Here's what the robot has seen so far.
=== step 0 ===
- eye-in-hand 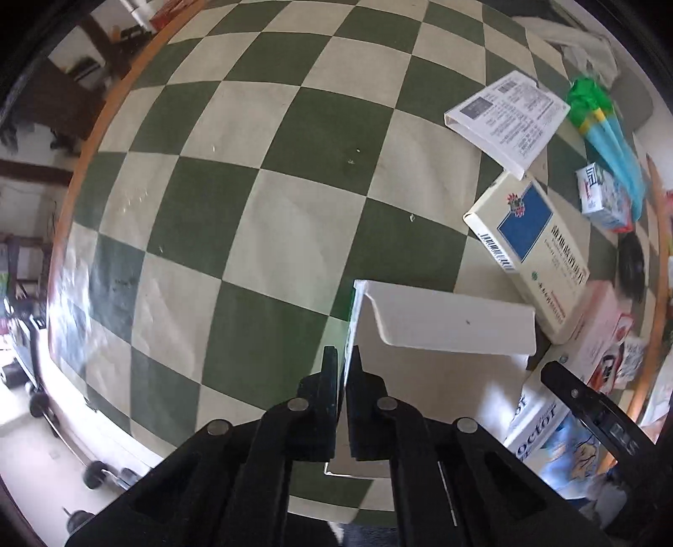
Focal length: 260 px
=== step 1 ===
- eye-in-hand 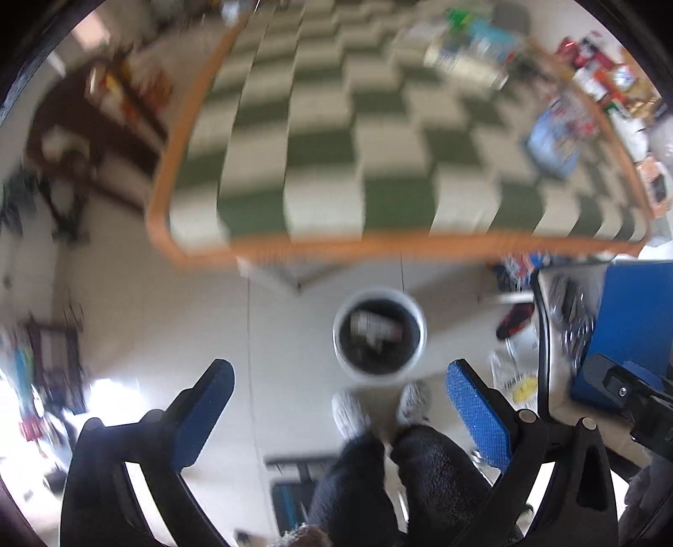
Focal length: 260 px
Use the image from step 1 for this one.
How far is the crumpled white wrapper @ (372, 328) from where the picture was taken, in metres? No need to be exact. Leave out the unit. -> 0.72
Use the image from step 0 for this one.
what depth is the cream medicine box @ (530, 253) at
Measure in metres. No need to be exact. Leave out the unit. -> 0.14
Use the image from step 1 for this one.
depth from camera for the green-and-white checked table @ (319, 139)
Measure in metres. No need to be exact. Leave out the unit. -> 0.23
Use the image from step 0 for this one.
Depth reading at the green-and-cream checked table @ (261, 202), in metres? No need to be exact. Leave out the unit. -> 0.13
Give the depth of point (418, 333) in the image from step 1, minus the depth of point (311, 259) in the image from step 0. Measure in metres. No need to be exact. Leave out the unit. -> 0.50
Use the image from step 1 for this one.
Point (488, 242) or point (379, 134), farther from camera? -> point (488, 242)
